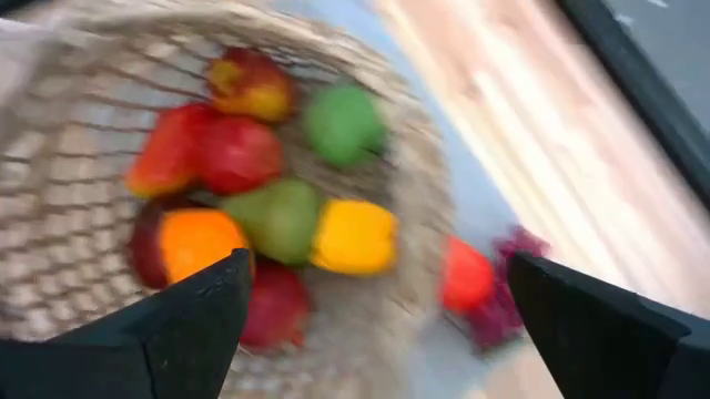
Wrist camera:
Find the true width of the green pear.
8.9 cm.

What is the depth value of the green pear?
30.7 cm.

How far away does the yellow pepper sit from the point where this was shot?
31.7 cm.

